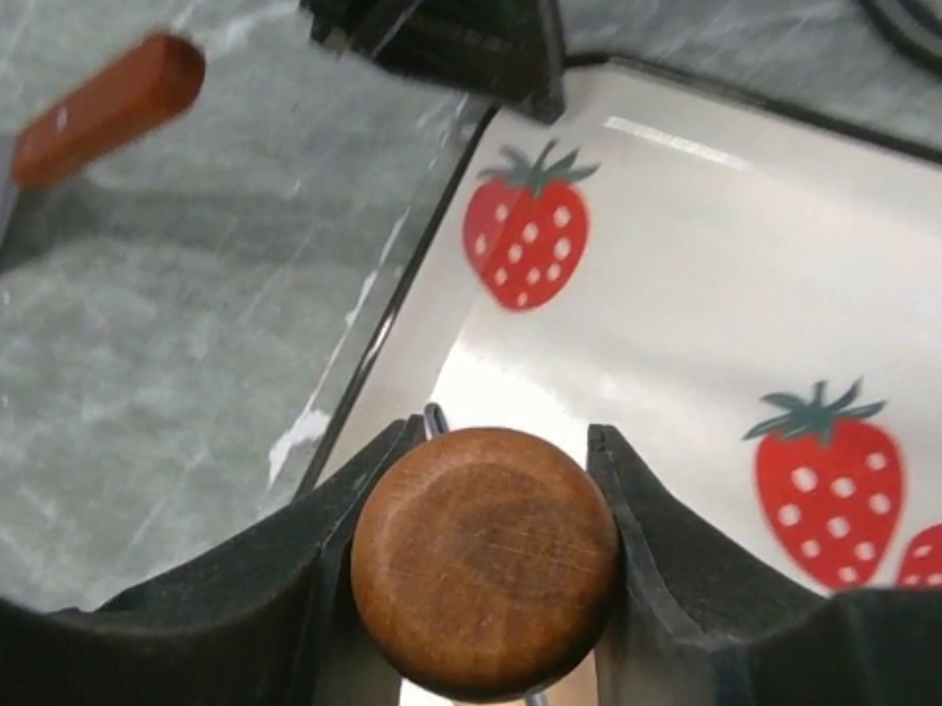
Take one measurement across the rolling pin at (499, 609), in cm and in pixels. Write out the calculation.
Physical span ≈ 2.7 cm
Edge pixels: (355, 597), (605, 619)
Apparent span = sqrt((605 - 355)^2 + (619 - 597)^2) = 251 px
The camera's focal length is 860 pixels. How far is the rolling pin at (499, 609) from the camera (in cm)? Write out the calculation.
Depth = focal length * physical span / apparent span = 860 * 2.7 / 251 = 9.3 cm
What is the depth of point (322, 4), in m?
0.237
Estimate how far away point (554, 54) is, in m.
0.284
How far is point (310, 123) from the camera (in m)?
0.347
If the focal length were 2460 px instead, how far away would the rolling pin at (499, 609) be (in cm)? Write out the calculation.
Depth = focal length * physical span / apparent span = 2460 * 2.7 / 251 = 26.5 cm
